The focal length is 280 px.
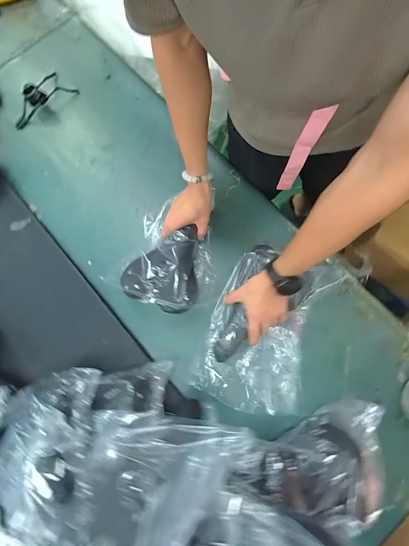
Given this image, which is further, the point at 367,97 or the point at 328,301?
the point at 328,301

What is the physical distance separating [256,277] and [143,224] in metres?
0.321

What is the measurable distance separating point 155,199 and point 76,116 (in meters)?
0.336

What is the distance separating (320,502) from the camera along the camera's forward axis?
481 millimetres

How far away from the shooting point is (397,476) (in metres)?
0.532

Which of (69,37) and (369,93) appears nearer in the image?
(369,93)

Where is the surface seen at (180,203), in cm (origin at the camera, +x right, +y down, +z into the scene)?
(-4.9, -14.4, 57.1)

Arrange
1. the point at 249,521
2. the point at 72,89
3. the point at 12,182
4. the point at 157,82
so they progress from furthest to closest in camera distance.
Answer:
1. the point at 157,82
2. the point at 72,89
3. the point at 12,182
4. the point at 249,521

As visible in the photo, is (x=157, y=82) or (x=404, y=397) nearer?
(x=404, y=397)

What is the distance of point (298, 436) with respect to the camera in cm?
55.8

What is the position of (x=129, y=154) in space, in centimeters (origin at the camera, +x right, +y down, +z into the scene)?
(-19.1, -30.3, 70.6)

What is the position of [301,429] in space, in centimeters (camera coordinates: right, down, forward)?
(19.8, 31.8, 56.2)

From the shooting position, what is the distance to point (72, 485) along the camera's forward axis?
38.9cm

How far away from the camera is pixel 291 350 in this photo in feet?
1.980

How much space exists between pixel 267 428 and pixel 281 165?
545 millimetres

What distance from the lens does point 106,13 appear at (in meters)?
1.202

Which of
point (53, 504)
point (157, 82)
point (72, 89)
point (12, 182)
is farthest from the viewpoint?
point (157, 82)

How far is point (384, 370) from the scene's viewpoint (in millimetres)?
594

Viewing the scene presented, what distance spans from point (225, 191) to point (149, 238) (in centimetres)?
22.0

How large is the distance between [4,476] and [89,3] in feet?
5.425

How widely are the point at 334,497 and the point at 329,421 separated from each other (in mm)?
124

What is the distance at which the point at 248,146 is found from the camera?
0.612 meters

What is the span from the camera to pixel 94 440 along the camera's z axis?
43.1cm
